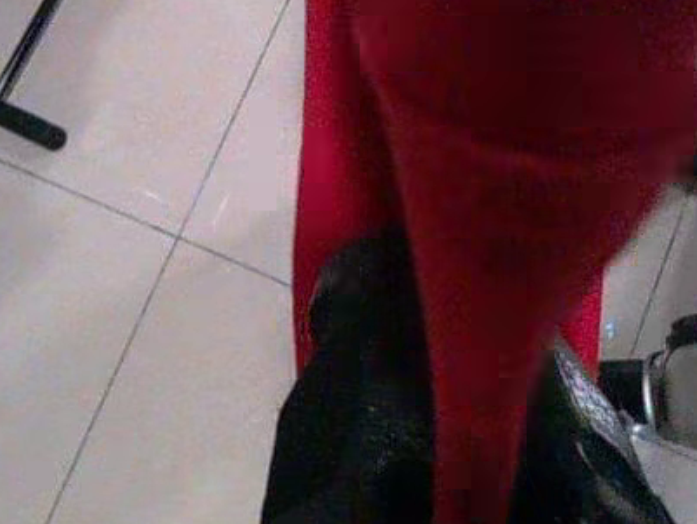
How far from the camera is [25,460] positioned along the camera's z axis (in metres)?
0.892

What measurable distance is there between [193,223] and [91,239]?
0.141 meters

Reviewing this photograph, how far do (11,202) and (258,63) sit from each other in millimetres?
380

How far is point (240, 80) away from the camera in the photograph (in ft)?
2.976

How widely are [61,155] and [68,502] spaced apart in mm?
437

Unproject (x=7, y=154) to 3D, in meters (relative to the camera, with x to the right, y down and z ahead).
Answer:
(-0.463, -0.147, 0.965)

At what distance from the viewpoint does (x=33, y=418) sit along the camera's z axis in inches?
35.30

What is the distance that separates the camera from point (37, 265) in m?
0.927

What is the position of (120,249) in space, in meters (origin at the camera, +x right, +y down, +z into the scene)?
(-0.288, -0.015, 0.907)

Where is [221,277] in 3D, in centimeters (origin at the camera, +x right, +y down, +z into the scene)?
(-15.3, 1.9, 87.1)

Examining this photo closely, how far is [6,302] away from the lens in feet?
3.047

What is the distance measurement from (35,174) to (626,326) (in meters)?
0.764

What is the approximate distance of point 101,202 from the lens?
0.924 m

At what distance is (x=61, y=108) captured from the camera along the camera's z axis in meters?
0.959

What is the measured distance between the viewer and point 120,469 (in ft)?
2.835

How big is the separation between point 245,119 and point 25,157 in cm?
31.5

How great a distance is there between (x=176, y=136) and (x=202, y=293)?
20.9 cm

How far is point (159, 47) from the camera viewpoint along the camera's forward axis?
3.085 feet
